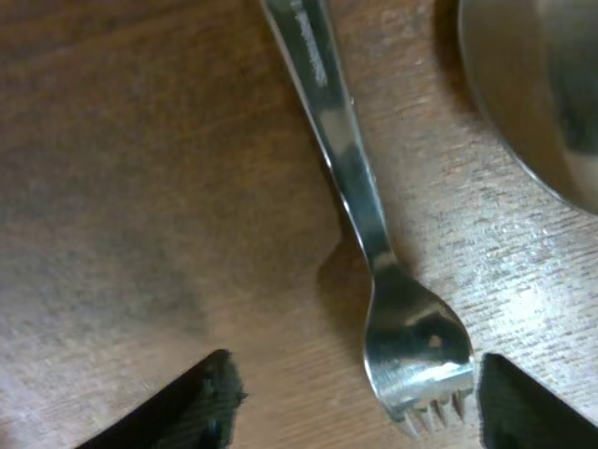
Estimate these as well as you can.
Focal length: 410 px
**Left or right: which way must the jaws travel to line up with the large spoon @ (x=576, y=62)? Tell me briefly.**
Hmm, right.

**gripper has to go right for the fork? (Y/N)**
Y

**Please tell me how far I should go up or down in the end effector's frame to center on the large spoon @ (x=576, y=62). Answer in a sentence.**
The gripper should go 2.6 in up.

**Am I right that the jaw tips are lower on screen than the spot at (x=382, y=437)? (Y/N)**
N.

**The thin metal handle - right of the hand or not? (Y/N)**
N

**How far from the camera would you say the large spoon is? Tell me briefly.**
2.9 in, roughly.

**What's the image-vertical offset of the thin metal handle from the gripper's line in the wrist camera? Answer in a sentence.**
Offset is 2.9 in up.

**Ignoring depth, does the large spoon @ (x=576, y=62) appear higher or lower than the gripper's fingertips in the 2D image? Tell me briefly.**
The large spoon @ (x=576, y=62) is higher in the 2D image.

